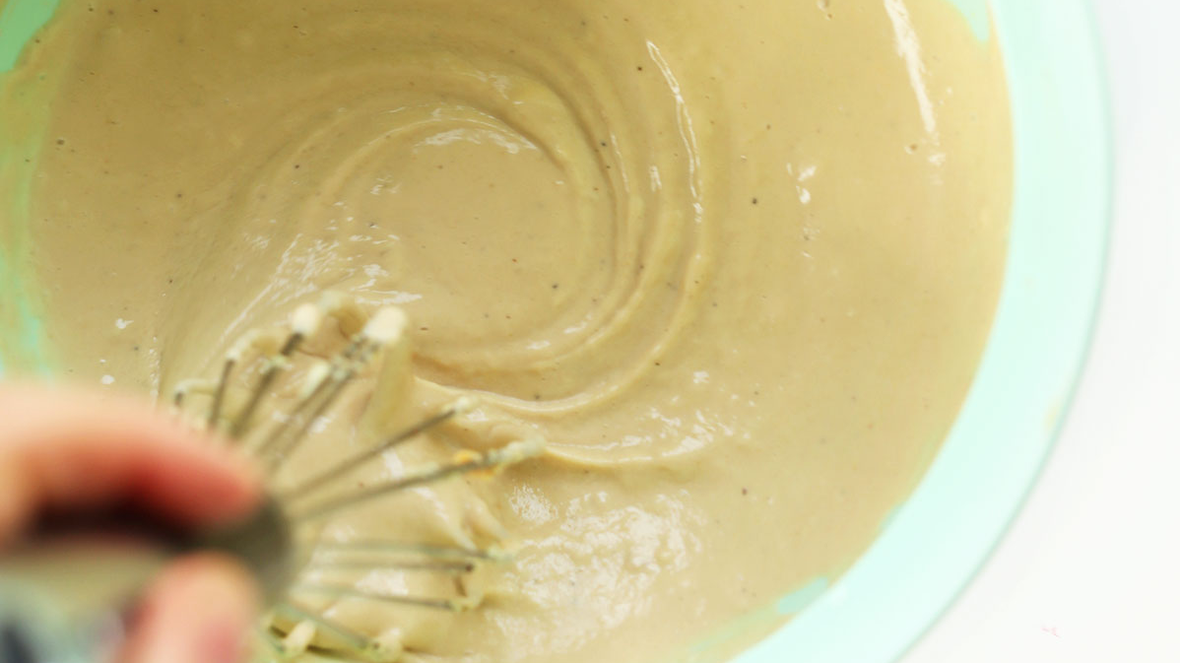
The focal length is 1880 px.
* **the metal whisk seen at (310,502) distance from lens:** 362 mm.
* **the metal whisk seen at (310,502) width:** 63 mm.
